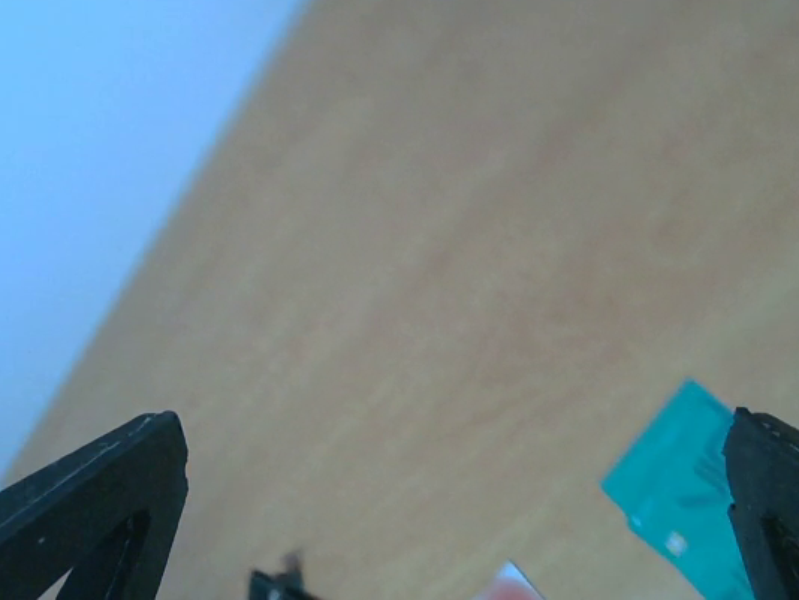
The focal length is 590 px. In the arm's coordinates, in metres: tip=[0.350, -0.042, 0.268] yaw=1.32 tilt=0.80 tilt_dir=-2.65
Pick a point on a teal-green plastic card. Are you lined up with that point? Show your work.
Teal-green plastic card: pixel (669, 481)
Going straight down, the gripper lands at: (738, 345)
Error right in the picture ~ -0.038 m
Error up in the picture ~ -0.075 m
Picture right, in the arm's axes = (cos(yaw), sin(yaw)) = (cos(1.32), sin(1.32)) = (0.248, 0.969)
Picture up, in the arm's axes = (-sin(yaw), cos(yaw)) = (-0.969, 0.248)
Move = error right * picture right + error up * picture up = -0.038 * (0.248, 0.969) + (-0.075) * (-0.969, 0.248) = (0.063, -0.055) m
Target = tip + move = (0.350, -0.042) + (0.063, -0.055) = (0.413, -0.097) m
Length of the move = sqrt(0.063**2 + (-0.055)**2) = 0.084 m
Lined up (within 0.02 m)? 0.084 >= 0.02, so no
